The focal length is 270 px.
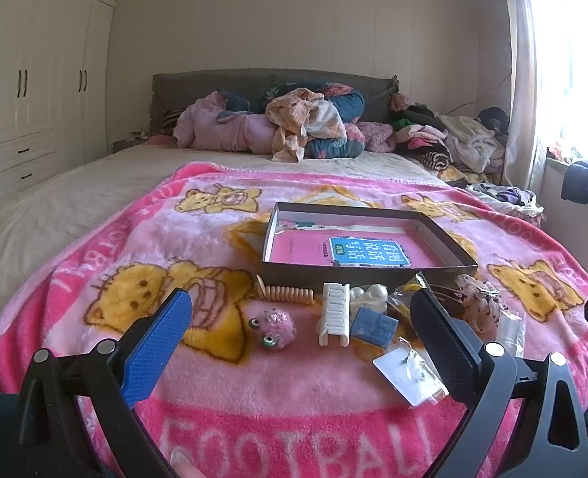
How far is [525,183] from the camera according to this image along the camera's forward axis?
1337 mm

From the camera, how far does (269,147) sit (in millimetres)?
1311

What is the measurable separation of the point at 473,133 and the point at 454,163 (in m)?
0.284

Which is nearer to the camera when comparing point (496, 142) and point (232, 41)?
point (496, 142)

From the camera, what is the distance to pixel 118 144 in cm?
210.6

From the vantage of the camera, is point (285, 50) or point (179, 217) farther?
point (285, 50)

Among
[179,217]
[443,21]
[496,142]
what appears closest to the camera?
[179,217]

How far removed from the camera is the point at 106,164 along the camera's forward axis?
3.529ft

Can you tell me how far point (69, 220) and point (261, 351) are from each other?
0.608 meters

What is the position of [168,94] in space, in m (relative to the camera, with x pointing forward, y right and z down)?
(1.912, -1.109, -1.244)

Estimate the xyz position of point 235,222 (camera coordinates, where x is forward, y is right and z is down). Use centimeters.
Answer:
(49.4, -10.9, -2.9)

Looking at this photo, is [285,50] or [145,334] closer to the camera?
[145,334]

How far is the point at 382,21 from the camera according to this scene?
1.763 m

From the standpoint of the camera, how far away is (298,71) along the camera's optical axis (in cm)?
194.4

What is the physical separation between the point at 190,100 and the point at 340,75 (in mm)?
1301

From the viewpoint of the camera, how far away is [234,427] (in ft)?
0.558

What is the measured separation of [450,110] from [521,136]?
93.3 cm

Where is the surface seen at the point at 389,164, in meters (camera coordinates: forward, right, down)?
(1.280, 0.489, -0.377)

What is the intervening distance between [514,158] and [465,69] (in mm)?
1212

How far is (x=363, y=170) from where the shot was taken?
1.114m

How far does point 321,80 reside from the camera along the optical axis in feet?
6.384

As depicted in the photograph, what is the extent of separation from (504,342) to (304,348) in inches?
8.94

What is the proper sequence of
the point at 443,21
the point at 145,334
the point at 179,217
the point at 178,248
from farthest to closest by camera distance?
the point at 443,21 → the point at 179,217 → the point at 178,248 → the point at 145,334
